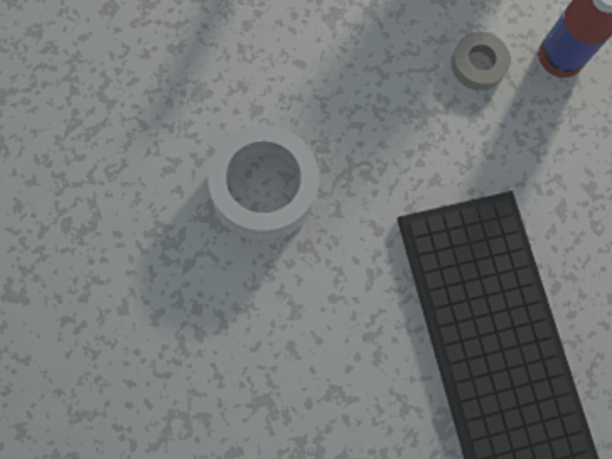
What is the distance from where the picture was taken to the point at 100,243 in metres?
0.811

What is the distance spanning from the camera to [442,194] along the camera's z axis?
0.840 metres

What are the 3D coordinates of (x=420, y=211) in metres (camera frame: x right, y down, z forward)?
(0.122, -0.019, 0.821)

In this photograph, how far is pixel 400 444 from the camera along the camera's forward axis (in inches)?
30.57

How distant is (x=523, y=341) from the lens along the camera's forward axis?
0.789 metres

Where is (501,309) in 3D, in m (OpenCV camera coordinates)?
(0.202, 0.082, 0.796)

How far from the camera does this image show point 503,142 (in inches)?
33.75

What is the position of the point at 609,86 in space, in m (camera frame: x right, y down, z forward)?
(0.351, -0.165, 0.879)

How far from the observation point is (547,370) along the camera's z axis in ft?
2.572

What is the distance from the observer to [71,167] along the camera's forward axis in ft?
2.717

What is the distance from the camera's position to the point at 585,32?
0.783m

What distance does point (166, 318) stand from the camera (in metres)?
0.796
